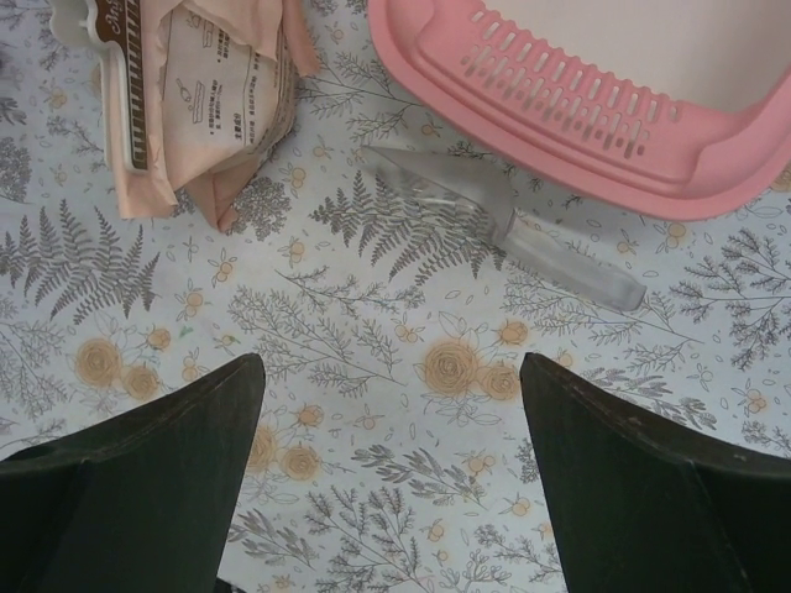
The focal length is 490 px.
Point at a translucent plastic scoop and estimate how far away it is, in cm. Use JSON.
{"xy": [438, 179], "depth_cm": 37.9}
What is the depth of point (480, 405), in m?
0.378
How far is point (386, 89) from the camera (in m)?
0.386
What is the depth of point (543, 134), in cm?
28.8
